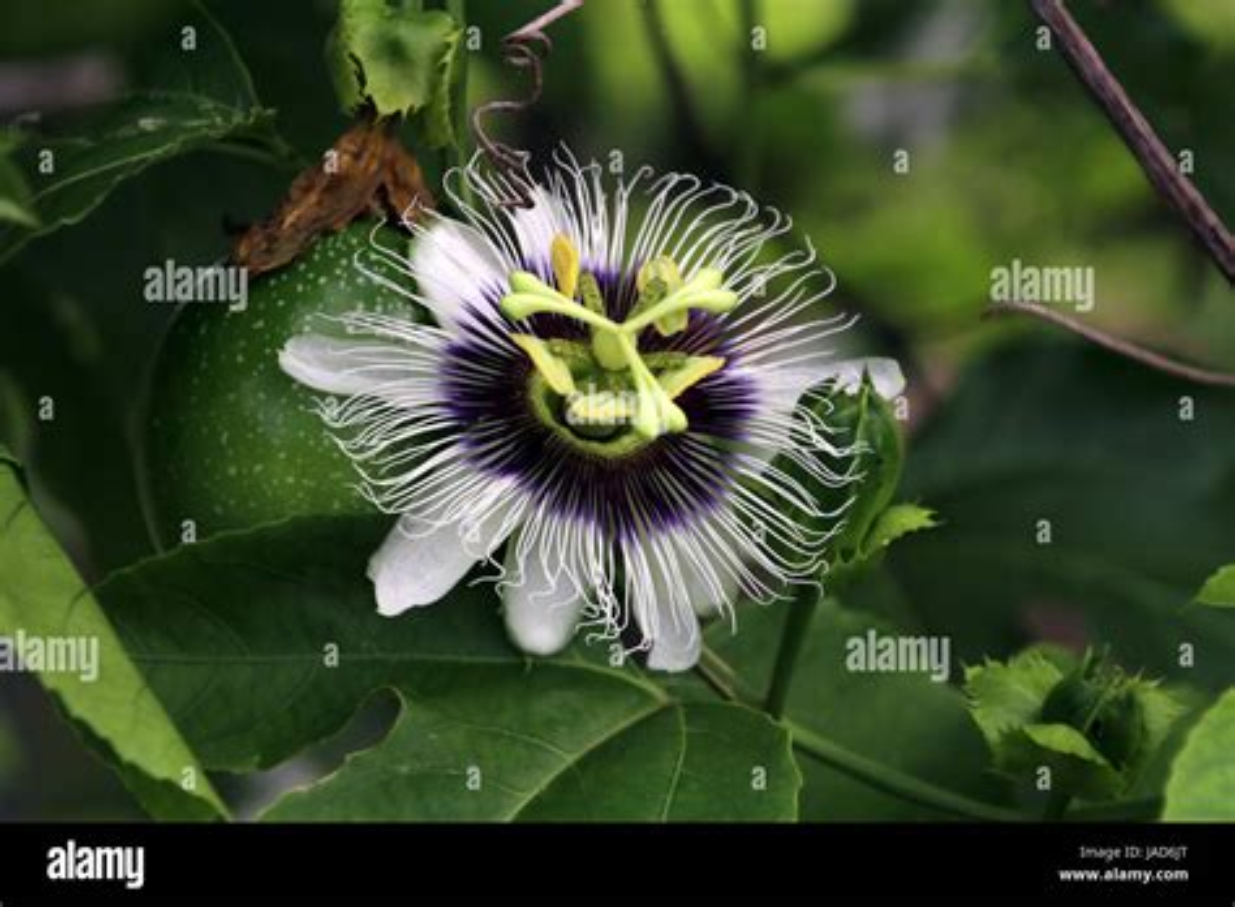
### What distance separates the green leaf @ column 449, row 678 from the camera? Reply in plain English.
Maybe 14.7 in.

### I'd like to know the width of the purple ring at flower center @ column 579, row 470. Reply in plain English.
I'd estimate 1.3 in.

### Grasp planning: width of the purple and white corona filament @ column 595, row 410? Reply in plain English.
About 2.7 in.

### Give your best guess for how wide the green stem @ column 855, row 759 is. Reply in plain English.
0.1 in or so.

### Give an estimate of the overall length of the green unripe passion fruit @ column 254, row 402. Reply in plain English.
I make the green unripe passion fruit @ column 254, row 402 about 1.6 in.

